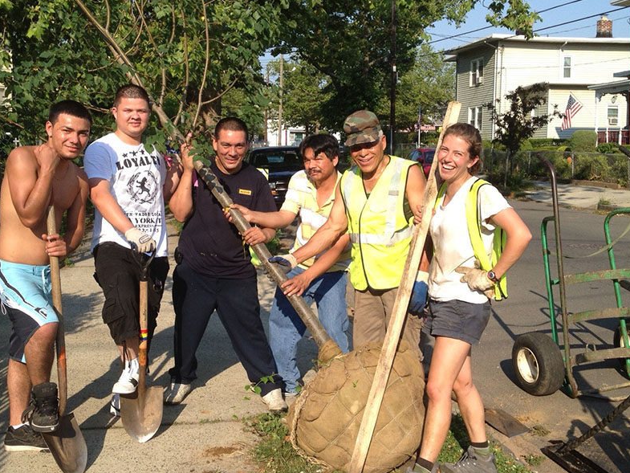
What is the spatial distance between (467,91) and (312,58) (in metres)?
34.1

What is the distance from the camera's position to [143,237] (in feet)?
13.5

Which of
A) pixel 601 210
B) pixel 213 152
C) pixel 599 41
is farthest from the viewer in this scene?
pixel 599 41

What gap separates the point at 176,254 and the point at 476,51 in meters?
42.7

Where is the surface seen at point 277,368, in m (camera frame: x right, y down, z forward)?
(-0.26, 0.91, 4.88)

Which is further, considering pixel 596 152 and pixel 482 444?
pixel 596 152

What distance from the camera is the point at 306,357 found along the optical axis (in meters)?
5.99

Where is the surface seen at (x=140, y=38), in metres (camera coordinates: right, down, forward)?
(-1.27, -1.44, 5.09)

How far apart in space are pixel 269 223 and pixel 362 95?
23.0m

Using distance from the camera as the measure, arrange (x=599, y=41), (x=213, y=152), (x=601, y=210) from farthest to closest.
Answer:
(x=599, y=41) > (x=601, y=210) > (x=213, y=152)

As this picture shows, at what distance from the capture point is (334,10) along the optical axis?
1297cm

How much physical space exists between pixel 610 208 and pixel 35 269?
16407 mm

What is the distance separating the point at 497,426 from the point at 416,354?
0.86 meters

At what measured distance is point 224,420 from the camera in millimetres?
4654

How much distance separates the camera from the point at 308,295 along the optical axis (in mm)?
4853

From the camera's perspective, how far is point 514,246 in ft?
11.7

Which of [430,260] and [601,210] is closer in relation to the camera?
[430,260]

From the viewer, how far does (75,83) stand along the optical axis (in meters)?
4.75

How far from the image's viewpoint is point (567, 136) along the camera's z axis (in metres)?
45.3

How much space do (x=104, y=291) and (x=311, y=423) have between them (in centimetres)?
152

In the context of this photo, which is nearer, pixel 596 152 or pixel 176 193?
pixel 176 193

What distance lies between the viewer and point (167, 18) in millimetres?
5008

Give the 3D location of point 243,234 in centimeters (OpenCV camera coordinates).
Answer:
(-45, -1, 440)
